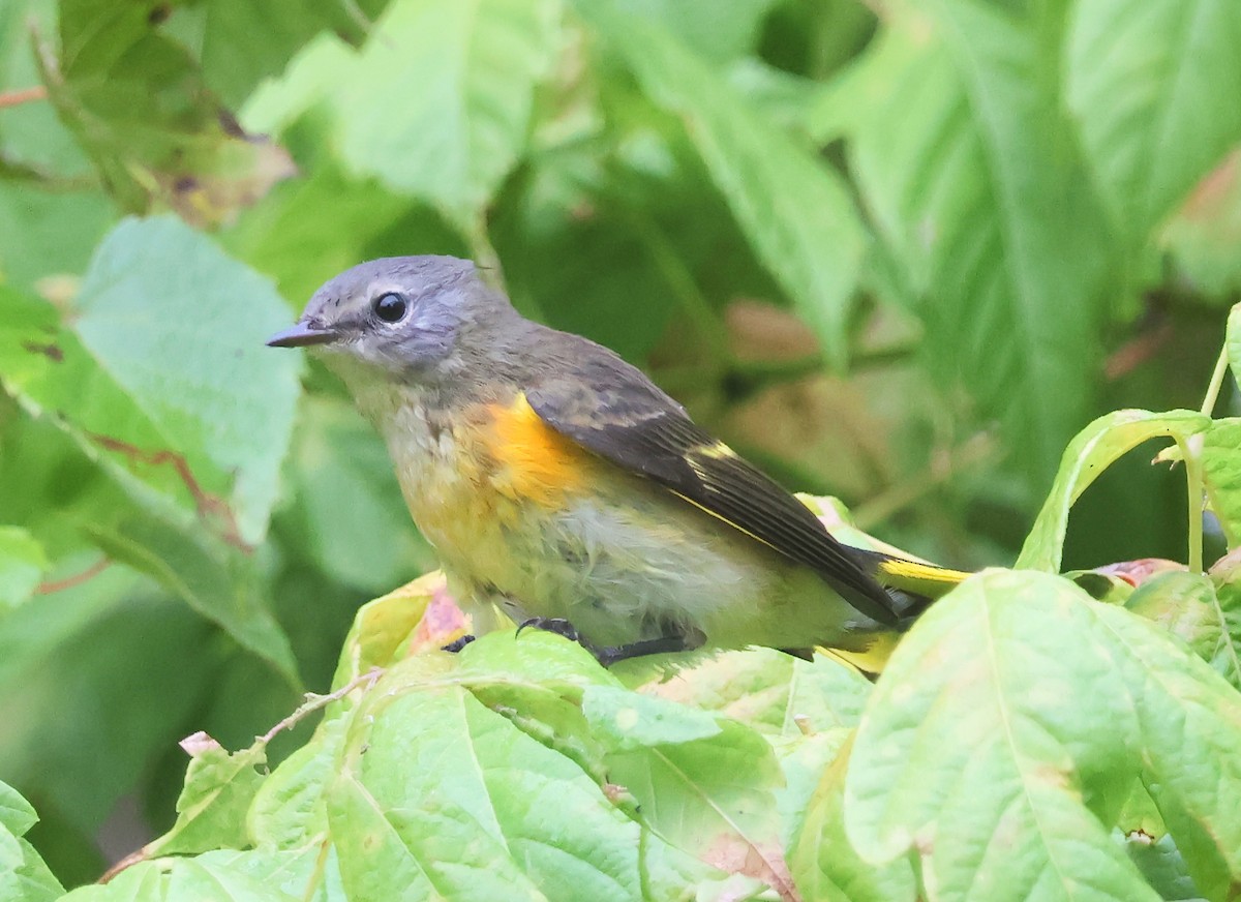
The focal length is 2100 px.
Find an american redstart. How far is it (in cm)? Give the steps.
Pixel: (585, 480)
Opposite edges: (308, 311), (879, 654)
Apparent size = √((879 - 308)² + (654 - 311)²) = 666 px
True size ≈ 10.0 cm
Distance from the camera = focal length × true size / apparent size = 2100 × 10.0 / 666 = 31.5 cm
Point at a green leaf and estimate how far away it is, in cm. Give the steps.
Pixel: (197, 354)
Opposite edges: (122, 224), (273, 500)
Apparent size = √((273 - 122)² + (500 - 224)²) = 315 px
True size ≈ 4.6 cm
Distance from the camera = focal length × true size / apparent size = 2100 × 4.6 / 315 = 30.7 cm
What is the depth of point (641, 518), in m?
0.311
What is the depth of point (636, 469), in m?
0.309
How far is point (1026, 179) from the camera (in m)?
0.398
